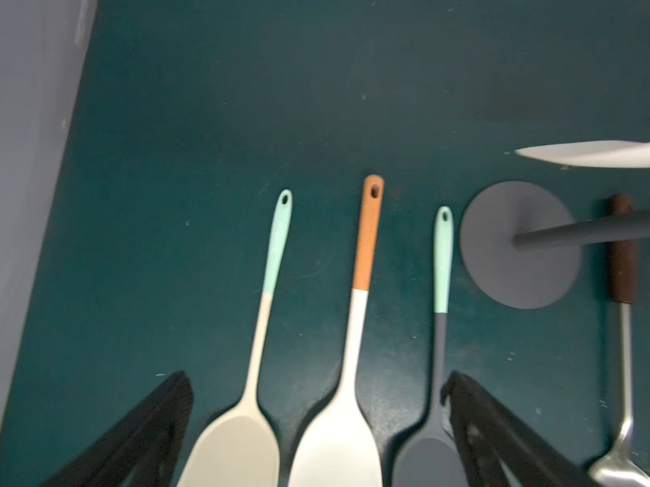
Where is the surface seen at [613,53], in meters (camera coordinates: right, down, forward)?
(0.370, -0.229, 0.352)

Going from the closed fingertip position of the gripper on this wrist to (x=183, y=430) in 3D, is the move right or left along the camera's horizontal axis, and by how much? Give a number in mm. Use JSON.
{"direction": "left", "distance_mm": 46}

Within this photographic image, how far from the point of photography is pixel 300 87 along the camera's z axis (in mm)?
338

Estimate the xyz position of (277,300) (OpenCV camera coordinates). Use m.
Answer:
(-0.055, 0.060, 0.311)

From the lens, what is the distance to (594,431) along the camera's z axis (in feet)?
1.00

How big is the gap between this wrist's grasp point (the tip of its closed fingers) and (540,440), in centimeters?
6.1

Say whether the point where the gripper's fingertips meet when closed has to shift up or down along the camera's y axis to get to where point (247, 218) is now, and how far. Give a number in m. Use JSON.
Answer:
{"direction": "up", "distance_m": 0.075}

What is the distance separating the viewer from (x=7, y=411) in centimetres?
29.3

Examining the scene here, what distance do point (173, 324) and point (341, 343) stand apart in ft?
0.62

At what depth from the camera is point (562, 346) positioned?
0.31 metres

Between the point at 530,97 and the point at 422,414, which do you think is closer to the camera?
the point at 422,414

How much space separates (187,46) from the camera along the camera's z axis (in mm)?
341

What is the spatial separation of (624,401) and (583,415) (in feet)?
0.15

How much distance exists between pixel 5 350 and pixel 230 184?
30.5 cm

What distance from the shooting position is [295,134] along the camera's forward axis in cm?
33.1

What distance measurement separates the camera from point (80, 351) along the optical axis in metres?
0.30

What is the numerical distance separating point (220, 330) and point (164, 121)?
0.817 feet

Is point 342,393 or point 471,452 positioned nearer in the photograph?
point 471,452

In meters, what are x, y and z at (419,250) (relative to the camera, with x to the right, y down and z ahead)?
(0.109, 0.007, 0.320)

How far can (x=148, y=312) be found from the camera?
1.005ft

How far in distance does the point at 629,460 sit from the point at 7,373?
67.6 cm

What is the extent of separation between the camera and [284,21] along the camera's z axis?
34.7 centimetres

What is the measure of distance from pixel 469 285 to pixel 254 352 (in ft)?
0.82

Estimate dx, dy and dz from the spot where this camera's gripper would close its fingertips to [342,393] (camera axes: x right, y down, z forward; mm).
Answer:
(20, 102, 199)

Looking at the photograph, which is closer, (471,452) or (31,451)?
(471,452)
